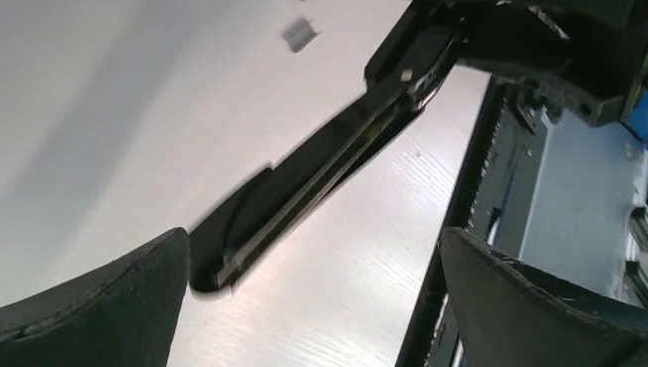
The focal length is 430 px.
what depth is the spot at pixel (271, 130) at 0.331 m
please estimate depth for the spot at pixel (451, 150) 0.481 m
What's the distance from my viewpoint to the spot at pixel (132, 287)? 0.102 m
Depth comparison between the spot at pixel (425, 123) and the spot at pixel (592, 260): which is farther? the spot at pixel (592, 260)
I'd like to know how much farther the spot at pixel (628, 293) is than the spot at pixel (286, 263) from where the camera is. 0.492 m
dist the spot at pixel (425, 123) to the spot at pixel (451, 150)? 0.051 m
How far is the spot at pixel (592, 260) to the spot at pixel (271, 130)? 0.649 m
